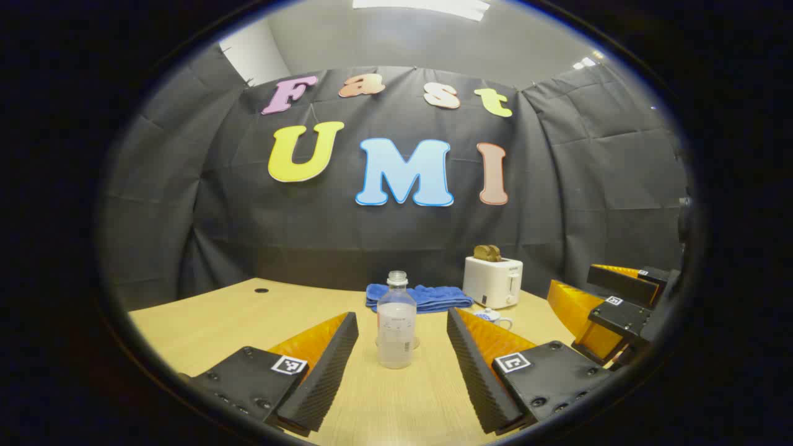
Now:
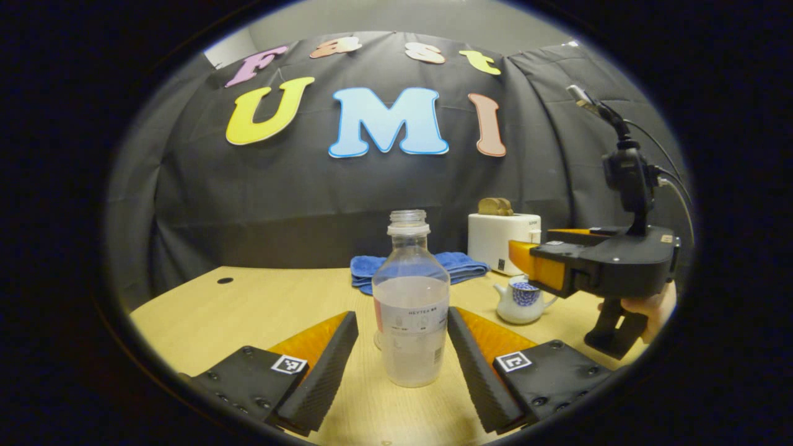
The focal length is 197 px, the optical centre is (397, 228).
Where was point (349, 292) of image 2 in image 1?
[363, 309]
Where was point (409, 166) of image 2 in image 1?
[419, 215]
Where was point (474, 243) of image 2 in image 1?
[467, 280]
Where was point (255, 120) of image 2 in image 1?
[294, 160]
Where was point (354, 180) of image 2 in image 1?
[374, 224]
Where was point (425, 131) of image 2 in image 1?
[435, 184]
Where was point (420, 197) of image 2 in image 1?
[426, 241]
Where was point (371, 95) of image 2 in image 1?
[392, 147]
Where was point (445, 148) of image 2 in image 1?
[450, 201]
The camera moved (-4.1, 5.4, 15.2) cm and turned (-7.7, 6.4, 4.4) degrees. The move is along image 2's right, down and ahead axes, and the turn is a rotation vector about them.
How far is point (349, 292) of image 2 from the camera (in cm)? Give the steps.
In image 1: (363, 309)
Lens distortion: too large to triangulate
Estimated depth ≈ 43.1 cm
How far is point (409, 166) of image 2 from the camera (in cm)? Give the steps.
In image 1: (419, 215)
Lens distortion: too large to triangulate
Estimated depth ≈ 56.1 cm
